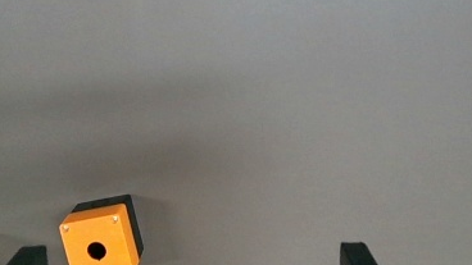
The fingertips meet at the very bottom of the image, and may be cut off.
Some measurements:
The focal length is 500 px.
How far ahead, along the approach direction, is the orange box near (100, 233) from the gripper fingers? A rough figure will do.
Answer:
387mm
Left or right of the claw is the orange box near (100, 233)?
Answer:
left
